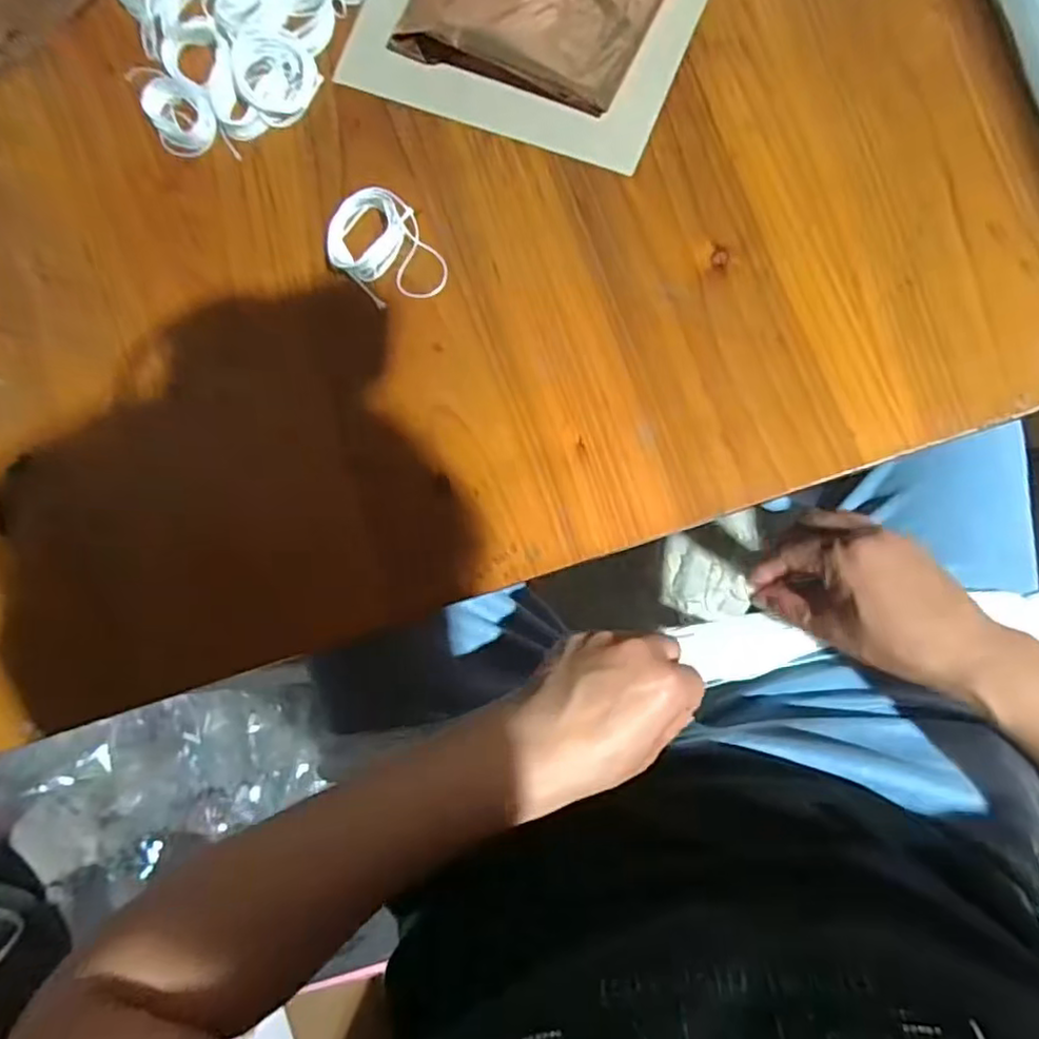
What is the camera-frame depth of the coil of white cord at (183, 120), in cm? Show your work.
Edge pixels: (178, 76), (178, 156)
Actual size across the view: about 4.1 cm
Apparent size = 156 - 76 = 80 px
Focal length: about 670 px
Depth = focal length * actual size / apparent size = 670 * 4.1 / 80 = 34.3 cm
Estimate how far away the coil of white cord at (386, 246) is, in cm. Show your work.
Edge pixels: (337, 208), (438, 295)
Actual size across the view: about 6.4 cm
Apparent size = sqrt((438 - 337)^2 + (295 - 208)^2) = 133 px
Depth = focal length * actual size / apparent size = 670 * 6.4 / 133 = 32.2 cm
